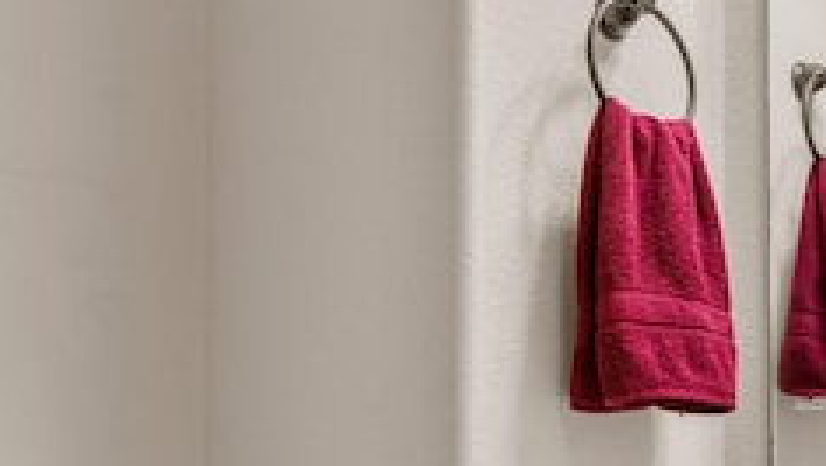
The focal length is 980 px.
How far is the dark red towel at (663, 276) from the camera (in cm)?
101.2
